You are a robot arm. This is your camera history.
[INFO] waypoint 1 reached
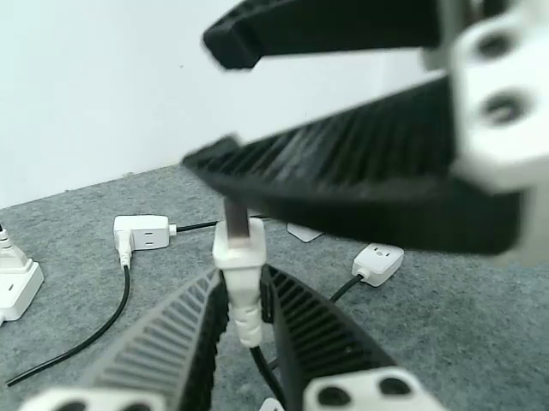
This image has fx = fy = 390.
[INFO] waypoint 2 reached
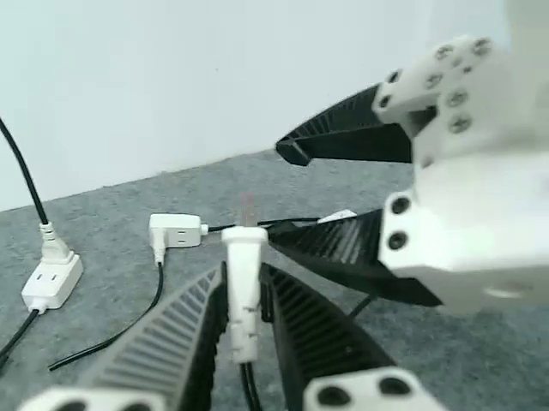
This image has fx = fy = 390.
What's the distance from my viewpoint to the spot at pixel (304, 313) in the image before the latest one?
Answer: The depth is 0.099 metres.
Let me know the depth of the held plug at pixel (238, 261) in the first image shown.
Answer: The held plug at pixel (238, 261) in the first image shown sits about 0.115 metres away.
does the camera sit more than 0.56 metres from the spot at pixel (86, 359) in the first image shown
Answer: no
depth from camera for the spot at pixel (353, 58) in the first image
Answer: I'd say 0.675 metres.
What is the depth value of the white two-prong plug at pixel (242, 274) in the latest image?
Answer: The camera is 0.116 metres from the white two-prong plug at pixel (242, 274) in the latest image.
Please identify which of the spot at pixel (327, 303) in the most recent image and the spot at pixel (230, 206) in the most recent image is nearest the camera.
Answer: That's the spot at pixel (327, 303) in the most recent image.
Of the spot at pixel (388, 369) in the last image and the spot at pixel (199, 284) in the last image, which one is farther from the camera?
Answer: The spot at pixel (199, 284) in the last image.
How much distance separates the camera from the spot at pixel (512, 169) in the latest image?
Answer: Its depth is about 0.100 metres.
